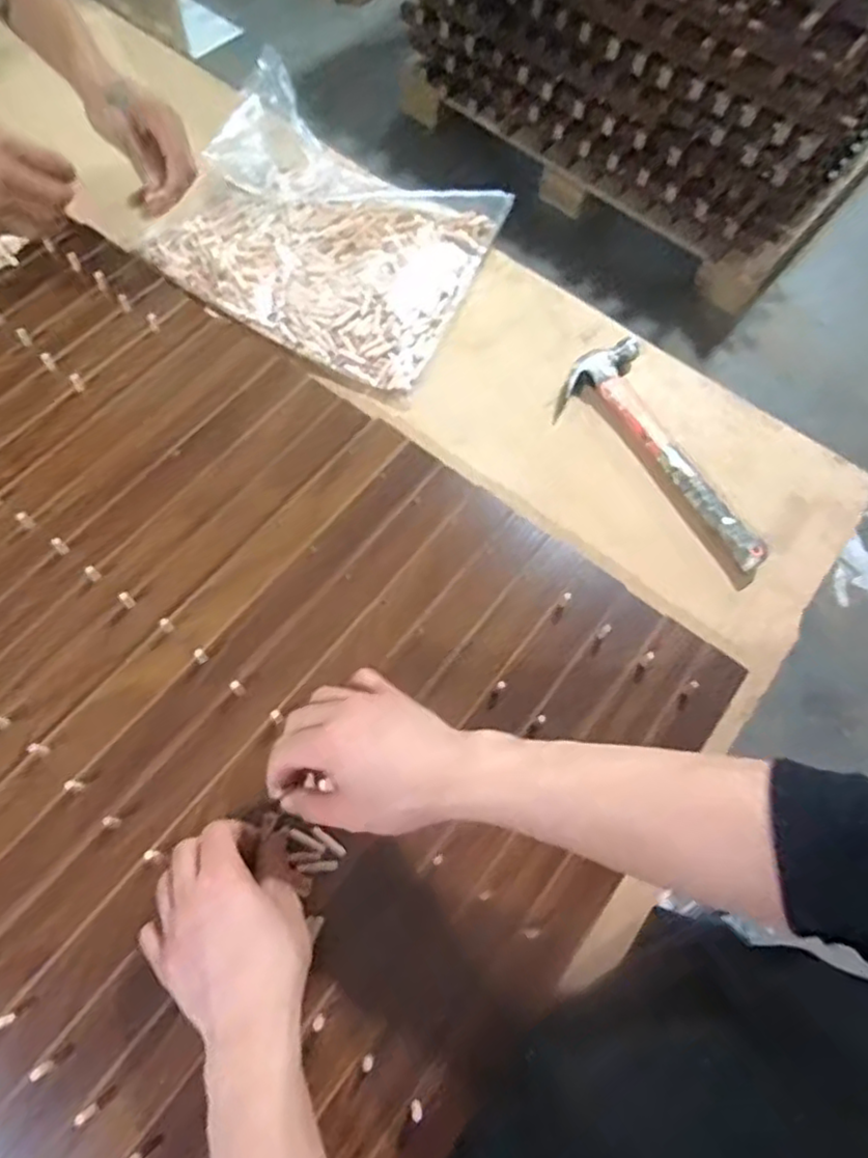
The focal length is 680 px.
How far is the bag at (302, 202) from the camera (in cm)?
71.3
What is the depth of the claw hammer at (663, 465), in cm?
65.0
